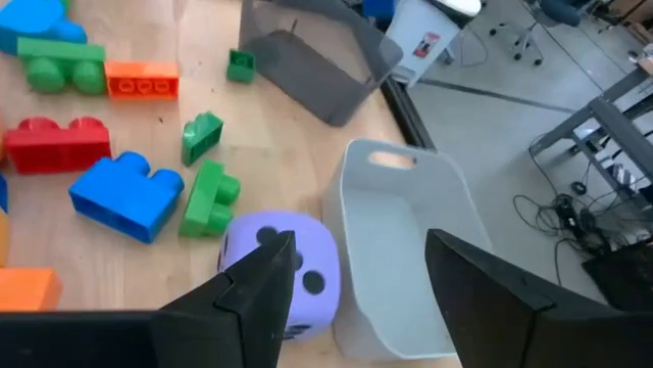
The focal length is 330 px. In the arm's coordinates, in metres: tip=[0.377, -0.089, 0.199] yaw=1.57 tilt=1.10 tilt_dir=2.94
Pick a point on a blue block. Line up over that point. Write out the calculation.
Blue block: pixel (128, 200)
Spot straight below the gripper: (247, 366)
Error right in the image: about -0.115 m
Error up in the image: about 0.096 m
Image right, in the arm's axes = (cos(yaw), sin(yaw)) = (cos(1.57), sin(1.57)) = (0.001, 1.000)
Image up, in the arm's axes = (-sin(yaw), cos(yaw)) = (-1.000, 0.001)
Move = error right * image right + error up * image up = -0.115 * (0.001, 1.000) + 0.096 * (-1.000, 0.001) = (-0.096, -0.115) m
Target = tip + move = (0.377, -0.089) + (-0.096, -0.115) = (0.281, -0.204) m
Length of the move = sqrt((-0.096)^2 + (-0.115)^2) = 0.150 m
Lined up already (within 0.02 m)? 0.150 >= 0.02, so no
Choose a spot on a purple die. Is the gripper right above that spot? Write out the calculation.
Purple die: pixel (252, 228)
Spot straight below the gripper: (247, 366)
Error right in the image: about -0.022 m
Error up in the image: about 0.070 m
Image right, in the arm's axes = (cos(yaw), sin(yaw)) = (cos(1.57), sin(1.57)) = (0.001, 1.000)
Image up, in the arm's axes = (-sin(yaw), cos(yaw)) = (-1.000, 0.001)
Move = error right * image right + error up * image up = -0.022 * (0.001, 1.000) + 0.070 * (-1.000, 0.001) = (-0.070, -0.022) m
Target = tip + move = (0.377, -0.089) + (-0.070, -0.022) = (0.307, -0.111) m
Length of the move = sqrt((-0.070)^2 + (-0.022)^2) = 0.073 m
Lined up (within 0.02 m)? 0.073 >= 0.02, so no
